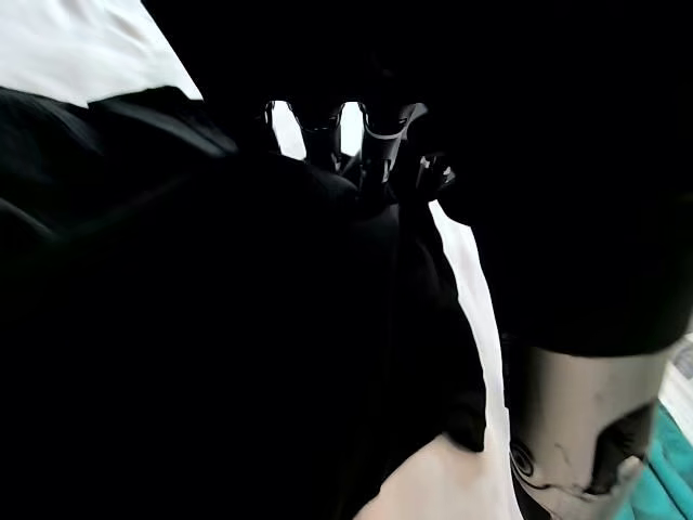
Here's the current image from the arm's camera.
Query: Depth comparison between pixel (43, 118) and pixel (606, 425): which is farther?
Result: Pixel (43, 118), it's more distant.
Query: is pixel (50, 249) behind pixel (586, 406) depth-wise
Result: Yes
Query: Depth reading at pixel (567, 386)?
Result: 7.3 centimeters.
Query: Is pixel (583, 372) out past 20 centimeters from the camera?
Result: No
